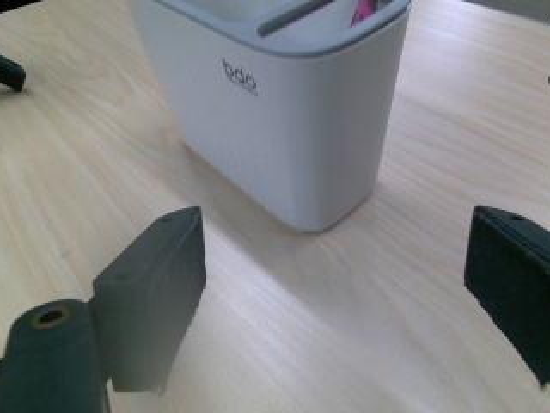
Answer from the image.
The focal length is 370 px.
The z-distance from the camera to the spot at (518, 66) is 30.4 cm.
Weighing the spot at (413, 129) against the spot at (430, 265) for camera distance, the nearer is the spot at (430, 265).
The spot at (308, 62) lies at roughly 12.8 cm from the camera.
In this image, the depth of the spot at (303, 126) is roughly 15.1 cm.
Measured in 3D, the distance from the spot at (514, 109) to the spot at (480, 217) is 24.0 cm.
